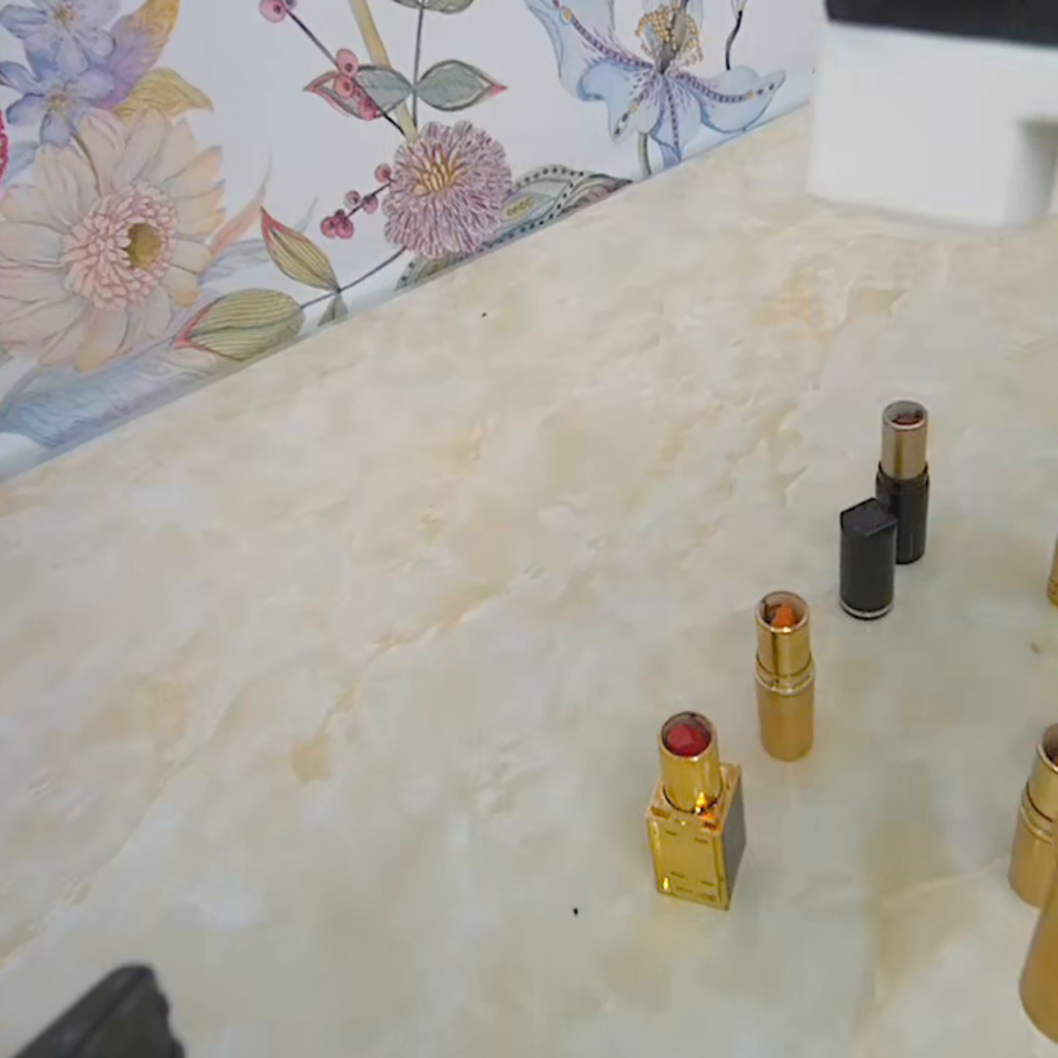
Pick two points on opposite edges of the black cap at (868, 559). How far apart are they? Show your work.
Real span ≈ 4.4 cm
Edges: (868, 499), (868, 619)
Span in pixels = 619 - 499 = 120 px
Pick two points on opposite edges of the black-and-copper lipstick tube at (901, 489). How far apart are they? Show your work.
Real span ≈ 6.0 cm
Edges: (901, 400), (901, 563)
Span in pixels = 563 - 400 = 163 px
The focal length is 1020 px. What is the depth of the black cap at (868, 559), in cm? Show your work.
Distance = focal length * real span / span in pixels = 1020 * 4.4 / 120 = 37.4 cm
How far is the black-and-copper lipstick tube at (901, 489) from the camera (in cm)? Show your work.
Distance = focal length * real span / span in pixels = 1020 * 6.0 / 163 = 37.5 cm
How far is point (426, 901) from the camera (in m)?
0.319
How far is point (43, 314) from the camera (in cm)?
52.7
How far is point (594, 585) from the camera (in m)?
0.416
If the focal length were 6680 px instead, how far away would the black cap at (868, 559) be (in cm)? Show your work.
Distance = focal length * real span / span in pixels = 6680 * 4.4 / 120 = 244.9 cm
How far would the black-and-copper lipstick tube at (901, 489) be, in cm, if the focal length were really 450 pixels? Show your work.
Distance = focal length * real span / span in pixels = 450 * 6.0 / 163 = 16.6 cm
